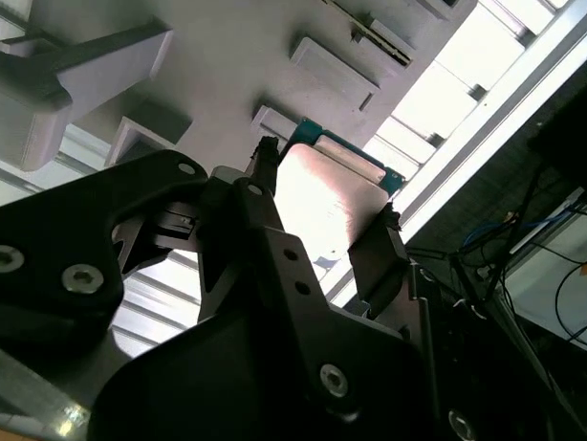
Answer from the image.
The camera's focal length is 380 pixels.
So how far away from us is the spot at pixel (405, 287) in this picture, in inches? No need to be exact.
Roughly 4 in.
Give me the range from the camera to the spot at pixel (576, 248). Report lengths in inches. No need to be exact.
Depth: 46 in.
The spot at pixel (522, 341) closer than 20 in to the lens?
no
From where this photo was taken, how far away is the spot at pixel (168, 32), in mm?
It's about 225 mm away.
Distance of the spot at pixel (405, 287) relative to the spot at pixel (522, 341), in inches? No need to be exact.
~46 in
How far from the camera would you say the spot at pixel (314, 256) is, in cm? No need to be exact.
I'd say 15 cm.
